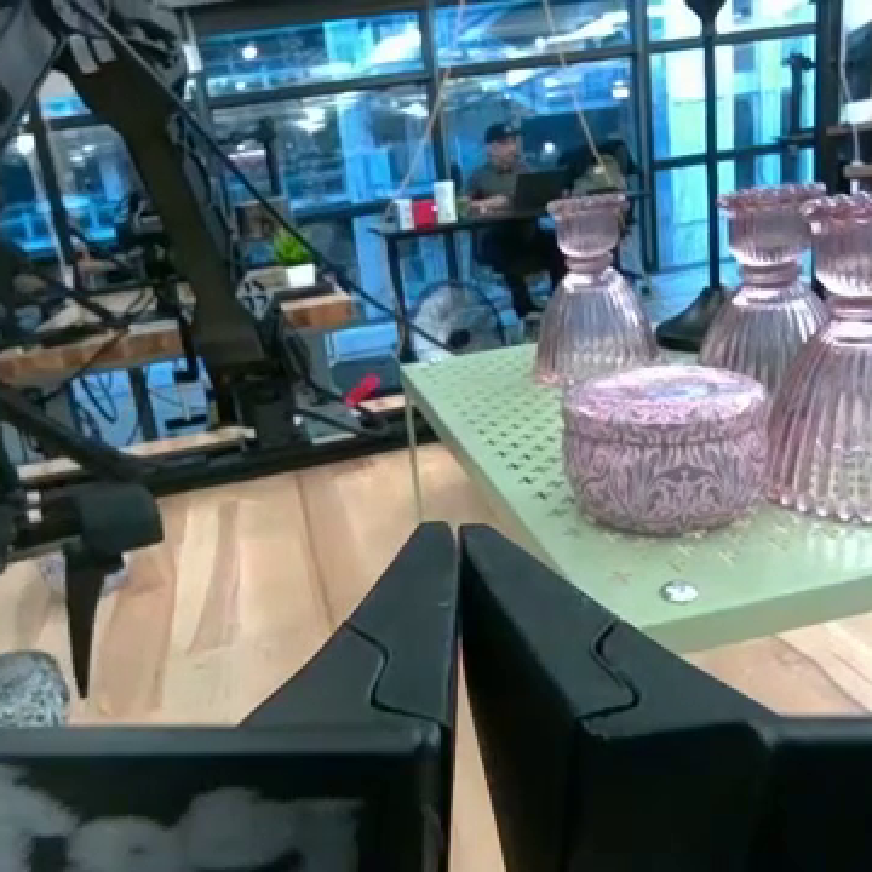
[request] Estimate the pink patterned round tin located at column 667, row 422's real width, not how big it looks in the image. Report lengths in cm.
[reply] 6.0
